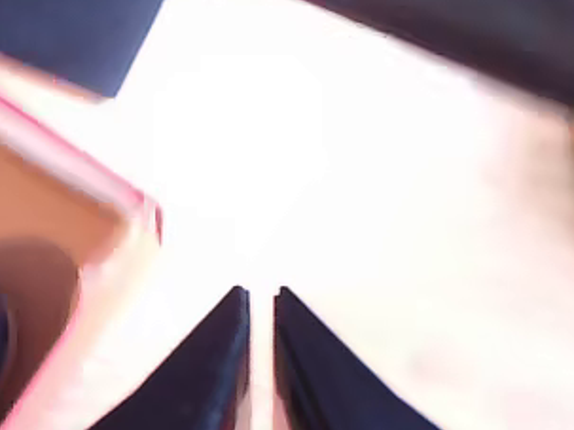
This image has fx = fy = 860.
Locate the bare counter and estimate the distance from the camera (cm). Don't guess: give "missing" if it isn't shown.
(x=446, y=239), 43.0 cm
